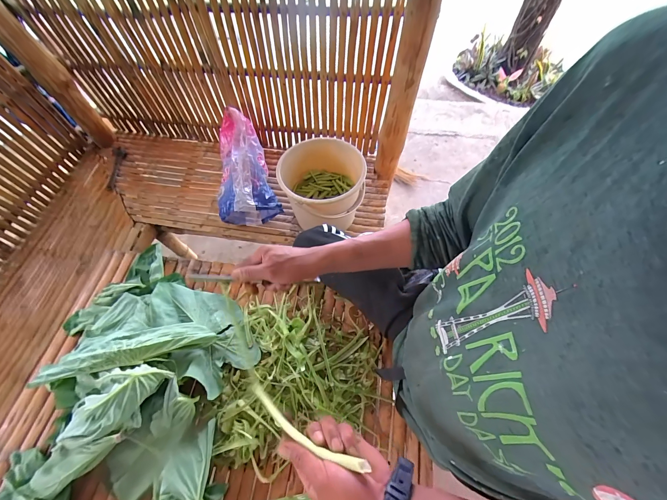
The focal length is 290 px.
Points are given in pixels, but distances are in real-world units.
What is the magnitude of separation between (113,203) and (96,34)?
2.124 feet

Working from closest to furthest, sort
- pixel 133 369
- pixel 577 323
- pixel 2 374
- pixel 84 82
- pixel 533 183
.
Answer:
pixel 577 323 < pixel 533 183 < pixel 133 369 < pixel 2 374 < pixel 84 82

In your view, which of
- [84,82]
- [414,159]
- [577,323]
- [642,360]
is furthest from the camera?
[414,159]

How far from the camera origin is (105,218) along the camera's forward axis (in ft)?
4.079

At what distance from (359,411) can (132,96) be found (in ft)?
5.223

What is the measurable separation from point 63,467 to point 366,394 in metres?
0.576

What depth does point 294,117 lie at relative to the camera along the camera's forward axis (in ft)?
4.406

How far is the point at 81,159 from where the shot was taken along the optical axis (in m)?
1.407

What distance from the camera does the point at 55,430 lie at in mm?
568

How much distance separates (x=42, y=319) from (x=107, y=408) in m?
0.925

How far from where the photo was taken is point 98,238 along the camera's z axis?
1218mm

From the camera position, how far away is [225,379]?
1.999ft

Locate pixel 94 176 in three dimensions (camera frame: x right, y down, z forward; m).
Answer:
(-1.131, -0.345, 1.350)

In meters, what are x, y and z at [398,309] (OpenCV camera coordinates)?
(0.129, 0.117, 0.561)

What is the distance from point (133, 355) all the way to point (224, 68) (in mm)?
1124

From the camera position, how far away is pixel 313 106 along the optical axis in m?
1.305

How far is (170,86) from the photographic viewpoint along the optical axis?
4.062 ft

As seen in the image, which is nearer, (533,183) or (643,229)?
(643,229)

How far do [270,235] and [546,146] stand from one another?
1081mm

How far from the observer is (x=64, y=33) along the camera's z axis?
110.5cm

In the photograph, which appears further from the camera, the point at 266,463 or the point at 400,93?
the point at 400,93

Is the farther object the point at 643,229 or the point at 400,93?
the point at 400,93

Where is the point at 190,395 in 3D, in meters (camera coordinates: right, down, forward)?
(-0.292, 0.298, 0.584)
